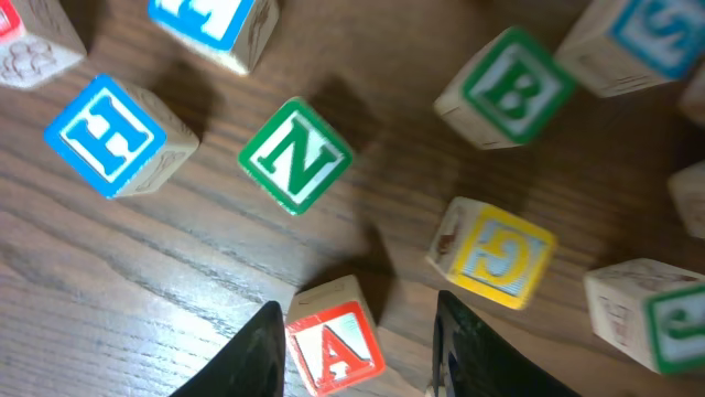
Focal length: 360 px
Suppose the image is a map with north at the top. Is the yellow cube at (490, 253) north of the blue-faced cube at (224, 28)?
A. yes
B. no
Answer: B. no
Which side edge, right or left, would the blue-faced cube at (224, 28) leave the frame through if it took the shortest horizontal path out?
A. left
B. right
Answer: A. left
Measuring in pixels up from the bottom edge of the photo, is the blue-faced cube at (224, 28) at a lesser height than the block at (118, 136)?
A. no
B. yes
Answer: A. no
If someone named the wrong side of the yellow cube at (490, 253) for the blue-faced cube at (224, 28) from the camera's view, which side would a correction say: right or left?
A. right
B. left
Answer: B. left
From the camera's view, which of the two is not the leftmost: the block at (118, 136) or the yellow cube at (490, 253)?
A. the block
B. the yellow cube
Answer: B. the yellow cube
